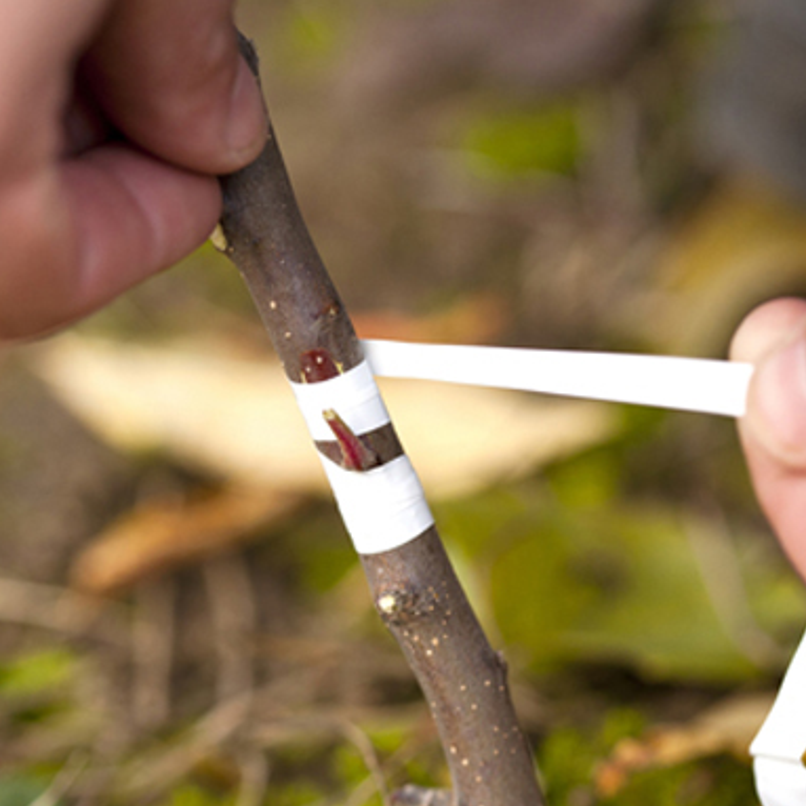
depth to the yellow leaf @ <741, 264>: 41.3 cm
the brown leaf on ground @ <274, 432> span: 13.5 cm
